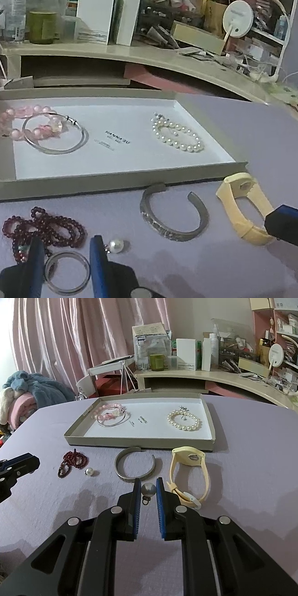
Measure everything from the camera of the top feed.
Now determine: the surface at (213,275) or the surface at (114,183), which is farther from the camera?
The surface at (114,183).
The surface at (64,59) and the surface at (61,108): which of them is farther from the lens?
The surface at (64,59).
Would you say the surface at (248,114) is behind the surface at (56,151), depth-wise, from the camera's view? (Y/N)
Y.
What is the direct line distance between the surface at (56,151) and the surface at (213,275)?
205 mm.
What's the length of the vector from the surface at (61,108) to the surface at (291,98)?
810 mm.
